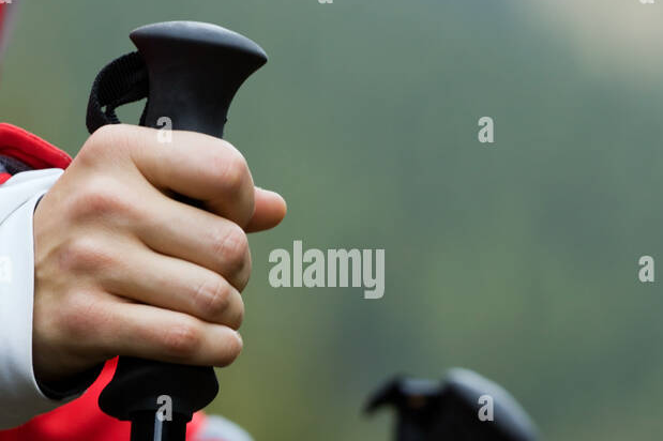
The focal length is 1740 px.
Could you estimate how far the point at 63,233 is from the camera? Around 556 millimetres
the depth at the point at 161,268? Around 550 millimetres
The point at 80,254 from the black pole grip @ 172,102, distance? Around 62 millimetres
how far is it the point at 161,268 to the point at 63,233 Around 34 millimetres
